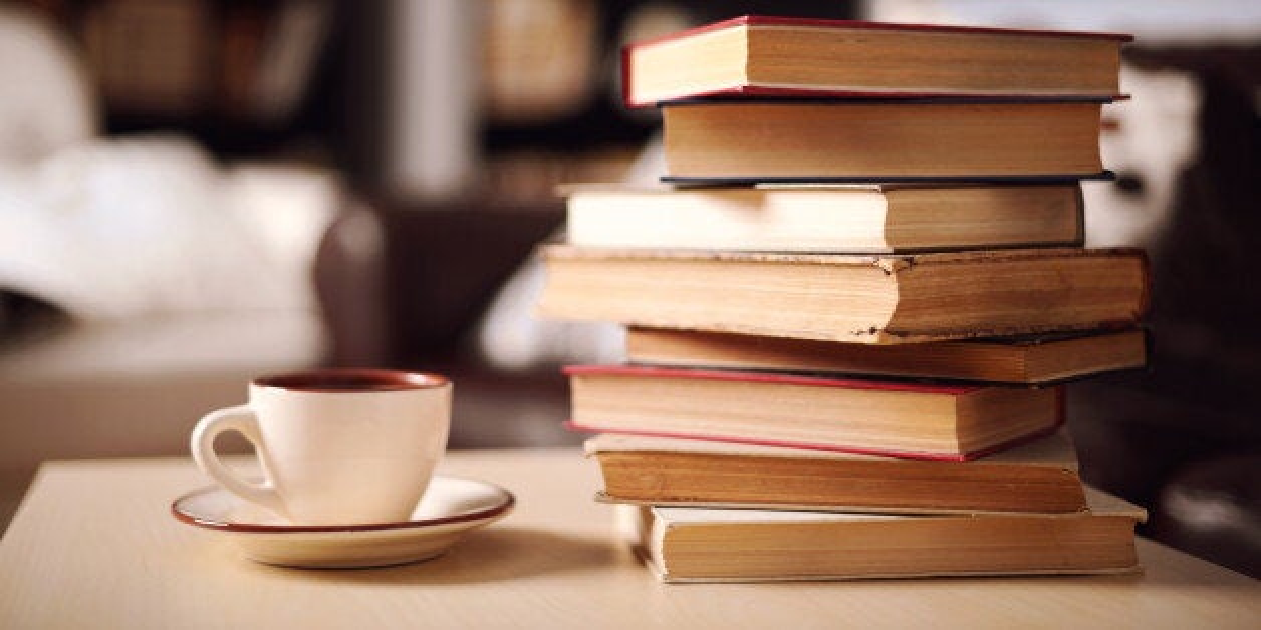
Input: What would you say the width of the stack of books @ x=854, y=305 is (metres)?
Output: 0.216 m
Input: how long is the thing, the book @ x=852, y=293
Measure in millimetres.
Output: 234 mm
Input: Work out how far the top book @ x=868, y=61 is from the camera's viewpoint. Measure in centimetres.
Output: 95.0 cm
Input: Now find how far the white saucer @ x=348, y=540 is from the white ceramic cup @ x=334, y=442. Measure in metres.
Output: 0.043 m
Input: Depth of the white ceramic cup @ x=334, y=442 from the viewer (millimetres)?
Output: 956 mm
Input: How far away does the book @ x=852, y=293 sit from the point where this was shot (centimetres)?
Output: 92.6 cm
